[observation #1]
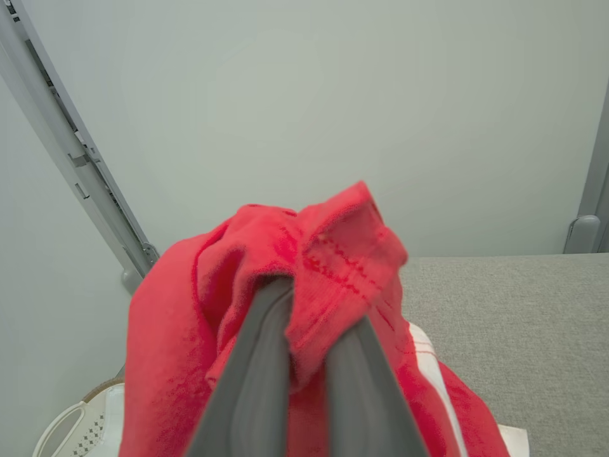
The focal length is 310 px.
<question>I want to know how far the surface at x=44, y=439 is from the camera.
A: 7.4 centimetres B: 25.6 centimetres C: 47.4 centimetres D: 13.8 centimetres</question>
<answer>C</answer>
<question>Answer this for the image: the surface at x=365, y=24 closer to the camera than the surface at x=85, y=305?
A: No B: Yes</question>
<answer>B</answer>
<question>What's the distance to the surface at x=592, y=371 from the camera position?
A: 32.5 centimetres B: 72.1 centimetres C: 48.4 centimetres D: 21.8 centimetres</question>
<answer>D</answer>
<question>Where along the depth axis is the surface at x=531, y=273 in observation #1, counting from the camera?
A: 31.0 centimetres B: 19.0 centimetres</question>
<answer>A</answer>
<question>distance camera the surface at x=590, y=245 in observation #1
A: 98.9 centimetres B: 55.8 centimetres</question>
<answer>B</answer>
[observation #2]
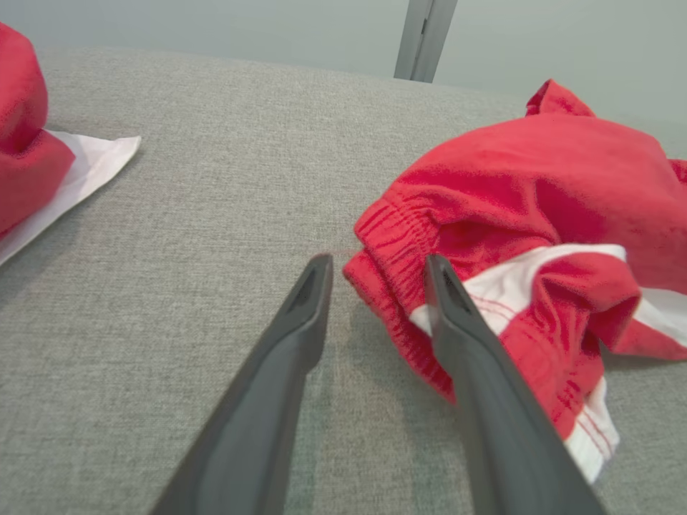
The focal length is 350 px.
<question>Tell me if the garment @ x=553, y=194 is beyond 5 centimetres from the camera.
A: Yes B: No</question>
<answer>A</answer>
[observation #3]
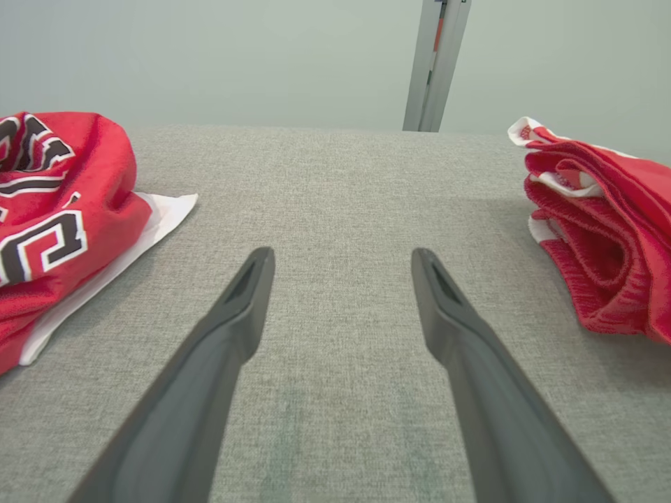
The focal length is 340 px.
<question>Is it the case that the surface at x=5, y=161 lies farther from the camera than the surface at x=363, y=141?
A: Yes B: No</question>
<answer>B</answer>
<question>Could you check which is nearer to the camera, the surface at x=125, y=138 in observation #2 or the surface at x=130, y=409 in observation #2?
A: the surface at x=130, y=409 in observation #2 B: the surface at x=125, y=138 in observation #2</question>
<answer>A</answer>
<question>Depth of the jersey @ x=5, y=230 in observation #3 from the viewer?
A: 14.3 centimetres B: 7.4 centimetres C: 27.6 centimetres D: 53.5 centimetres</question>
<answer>A</answer>
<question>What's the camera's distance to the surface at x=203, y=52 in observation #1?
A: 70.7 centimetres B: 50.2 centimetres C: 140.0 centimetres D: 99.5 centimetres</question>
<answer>B</answer>
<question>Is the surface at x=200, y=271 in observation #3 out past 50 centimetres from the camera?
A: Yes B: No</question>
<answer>B</answer>
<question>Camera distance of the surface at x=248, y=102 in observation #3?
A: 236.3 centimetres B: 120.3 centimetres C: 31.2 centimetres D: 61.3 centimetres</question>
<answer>D</answer>
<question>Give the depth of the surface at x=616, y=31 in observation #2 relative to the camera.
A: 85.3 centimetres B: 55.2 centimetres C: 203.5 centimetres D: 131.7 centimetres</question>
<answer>B</answer>
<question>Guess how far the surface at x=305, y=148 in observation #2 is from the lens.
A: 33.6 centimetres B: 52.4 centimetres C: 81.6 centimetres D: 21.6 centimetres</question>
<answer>D</answer>
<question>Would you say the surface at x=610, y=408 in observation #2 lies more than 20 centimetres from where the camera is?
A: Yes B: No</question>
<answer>B</answer>
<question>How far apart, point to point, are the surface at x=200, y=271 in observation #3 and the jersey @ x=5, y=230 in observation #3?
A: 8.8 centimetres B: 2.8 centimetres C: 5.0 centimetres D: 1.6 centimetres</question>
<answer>A</answer>
